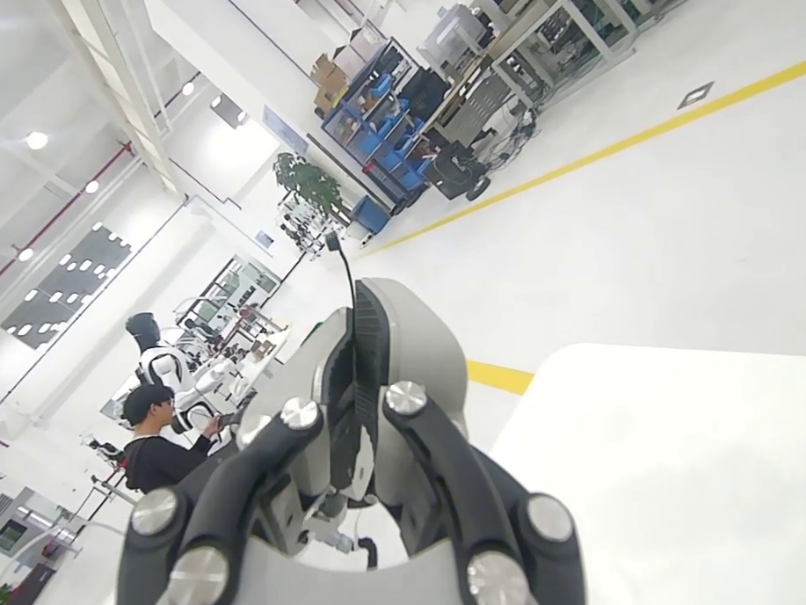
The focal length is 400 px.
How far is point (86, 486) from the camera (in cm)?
642.3
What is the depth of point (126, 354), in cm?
667.9
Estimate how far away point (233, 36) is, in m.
4.454
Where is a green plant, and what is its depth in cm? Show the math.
Pixel: (296, 174)
Endpoints: (276, 161), (344, 205)
Span in the image = √((344 − 276)² + (205 − 161)²) = 81 px
Real span ≈ 110.9 cm
Distance = focal length × real span ÷ span in the image = 400 × 110.9 ÷ 81 = 547.7 cm
